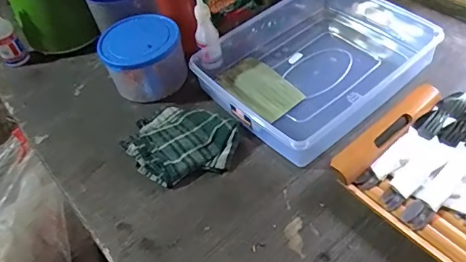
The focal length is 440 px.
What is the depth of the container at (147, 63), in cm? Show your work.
Opposite edges: (98, 57), (185, 57)
Actual size ~ 15.6 cm
Apparent size = 185 - 98 = 87 px
Depth = focal length * actual size / apparent size = 440 * 15.6 / 87 = 78.9 cm
